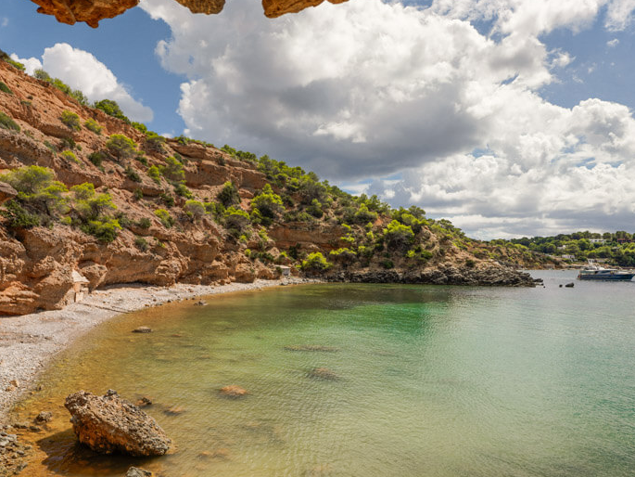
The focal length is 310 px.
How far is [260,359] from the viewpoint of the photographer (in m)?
14.8

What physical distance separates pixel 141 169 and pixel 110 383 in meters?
40.3

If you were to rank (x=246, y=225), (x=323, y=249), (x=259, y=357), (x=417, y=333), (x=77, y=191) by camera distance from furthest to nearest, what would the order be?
(x=323, y=249) > (x=246, y=225) > (x=77, y=191) > (x=417, y=333) > (x=259, y=357)

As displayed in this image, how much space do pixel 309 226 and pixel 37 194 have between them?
1874 inches

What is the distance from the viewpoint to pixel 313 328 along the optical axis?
22226 millimetres

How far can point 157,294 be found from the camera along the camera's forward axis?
31.4m

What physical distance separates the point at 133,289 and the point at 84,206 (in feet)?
30.5

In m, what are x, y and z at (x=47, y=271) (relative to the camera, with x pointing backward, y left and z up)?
(-18.15, 16.63, -2.04)

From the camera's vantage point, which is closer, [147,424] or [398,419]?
[147,424]

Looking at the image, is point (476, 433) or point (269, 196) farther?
point (269, 196)

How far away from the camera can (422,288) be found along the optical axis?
5267 cm

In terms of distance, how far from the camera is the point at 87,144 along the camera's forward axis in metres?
36.9

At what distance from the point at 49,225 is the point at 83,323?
6.79 metres

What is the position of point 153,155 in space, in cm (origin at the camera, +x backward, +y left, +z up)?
(-5056, 2770, 1393)

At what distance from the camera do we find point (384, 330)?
22.4 metres

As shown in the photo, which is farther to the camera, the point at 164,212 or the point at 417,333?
the point at 164,212

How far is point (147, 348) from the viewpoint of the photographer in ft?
49.1

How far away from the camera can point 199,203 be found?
44.0 metres

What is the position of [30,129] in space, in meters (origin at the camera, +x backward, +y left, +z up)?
(-27.71, 27.19, 10.27)

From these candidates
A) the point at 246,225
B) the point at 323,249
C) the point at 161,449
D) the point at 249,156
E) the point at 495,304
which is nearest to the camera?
the point at 161,449

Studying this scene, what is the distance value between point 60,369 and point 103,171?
31.9 meters

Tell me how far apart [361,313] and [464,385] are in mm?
16056

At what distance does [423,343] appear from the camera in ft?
63.4
